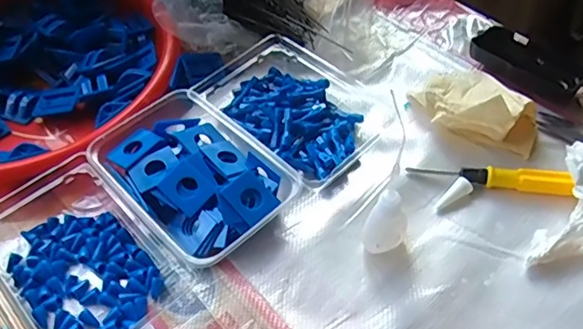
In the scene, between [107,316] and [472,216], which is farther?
[472,216]

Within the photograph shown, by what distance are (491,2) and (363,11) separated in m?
1.260

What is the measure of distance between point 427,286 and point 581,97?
0.897 ft

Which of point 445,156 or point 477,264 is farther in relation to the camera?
point 445,156

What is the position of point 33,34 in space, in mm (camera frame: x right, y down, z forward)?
(-267, -134, 545)

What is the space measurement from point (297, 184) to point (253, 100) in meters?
0.125

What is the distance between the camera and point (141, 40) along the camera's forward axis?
1.870 feet

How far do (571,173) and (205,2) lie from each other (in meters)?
0.383

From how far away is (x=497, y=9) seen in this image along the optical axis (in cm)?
168.4

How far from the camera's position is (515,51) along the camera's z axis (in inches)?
21.17

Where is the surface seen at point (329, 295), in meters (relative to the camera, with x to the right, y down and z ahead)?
(0.029, 0.098, 0.395)

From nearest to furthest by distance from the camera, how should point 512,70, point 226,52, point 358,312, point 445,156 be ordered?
1. point 358,312
2. point 445,156
3. point 512,70
4. point 226,52

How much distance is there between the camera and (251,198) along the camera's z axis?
16.63 inches

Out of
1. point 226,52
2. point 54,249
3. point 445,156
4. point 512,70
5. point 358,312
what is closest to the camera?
point 358,312

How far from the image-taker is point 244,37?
0.560 meters

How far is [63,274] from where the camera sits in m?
0.414

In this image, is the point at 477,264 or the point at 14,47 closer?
the point at 477,264

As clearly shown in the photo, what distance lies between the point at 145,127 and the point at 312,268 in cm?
19.7

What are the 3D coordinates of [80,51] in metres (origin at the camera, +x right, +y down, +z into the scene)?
(-0.225, -0.120, 0.562)

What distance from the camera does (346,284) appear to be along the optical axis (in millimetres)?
400

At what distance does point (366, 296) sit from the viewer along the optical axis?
393 mm

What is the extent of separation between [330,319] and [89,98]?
32.2 cm

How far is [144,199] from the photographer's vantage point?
0.429 meters
